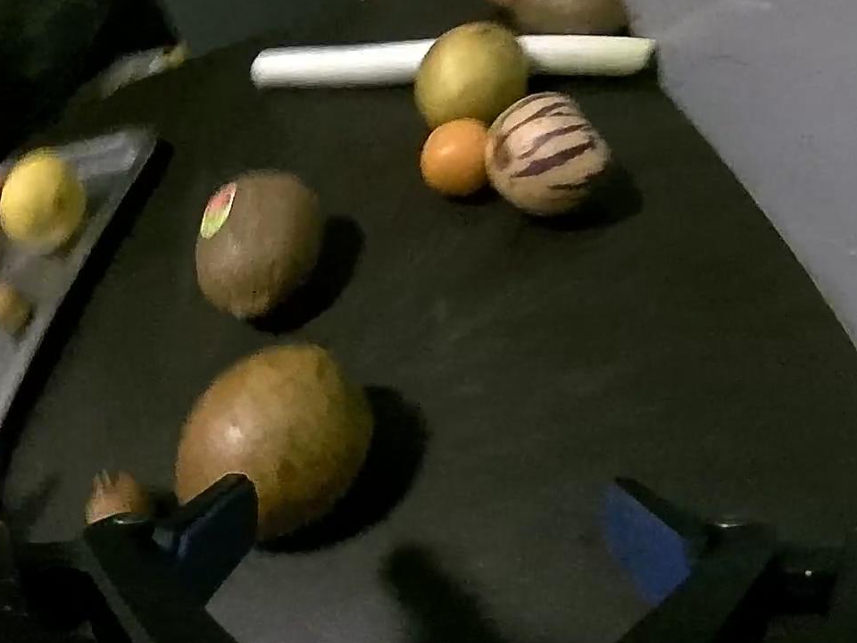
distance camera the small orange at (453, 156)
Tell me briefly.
Estimated at 282 mm.
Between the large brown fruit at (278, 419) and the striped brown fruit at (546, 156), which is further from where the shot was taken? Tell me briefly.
The striped brown fruit is the more distant one.
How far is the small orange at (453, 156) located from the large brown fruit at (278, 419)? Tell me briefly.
roughly 148 mm
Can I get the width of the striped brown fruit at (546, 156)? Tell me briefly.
Around 46 mm, I'd say.
